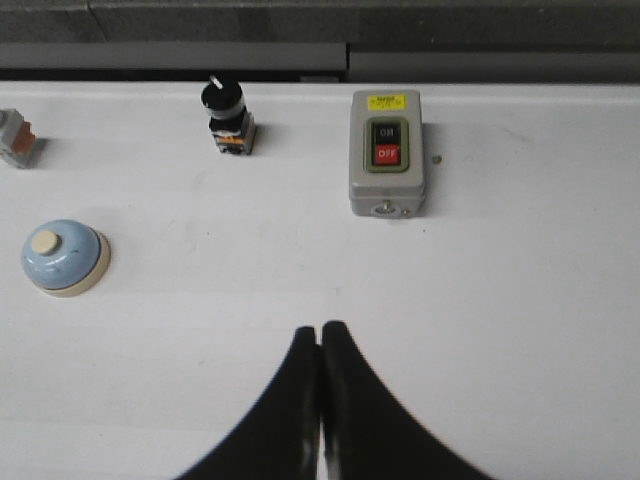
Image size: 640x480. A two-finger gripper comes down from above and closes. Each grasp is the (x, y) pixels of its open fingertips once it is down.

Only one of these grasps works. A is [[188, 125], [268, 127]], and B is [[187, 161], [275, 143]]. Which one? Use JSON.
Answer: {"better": "A", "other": "misses"}

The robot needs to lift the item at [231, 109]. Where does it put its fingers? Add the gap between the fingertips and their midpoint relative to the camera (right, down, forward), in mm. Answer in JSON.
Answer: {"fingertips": [[198, 119], [260, 118]], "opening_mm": 55, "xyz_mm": [-76, -96, 429]}

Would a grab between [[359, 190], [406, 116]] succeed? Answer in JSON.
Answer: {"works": false, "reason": "too_narrow"}

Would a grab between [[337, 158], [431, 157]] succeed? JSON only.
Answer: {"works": true}

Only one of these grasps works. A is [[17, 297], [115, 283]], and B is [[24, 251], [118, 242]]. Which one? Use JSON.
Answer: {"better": "B", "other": "slips"}

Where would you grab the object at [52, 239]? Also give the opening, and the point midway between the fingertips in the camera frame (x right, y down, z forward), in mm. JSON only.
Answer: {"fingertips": [[29, 300], [107, 224]], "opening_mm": 81, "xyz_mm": [-200, 26, 402]}

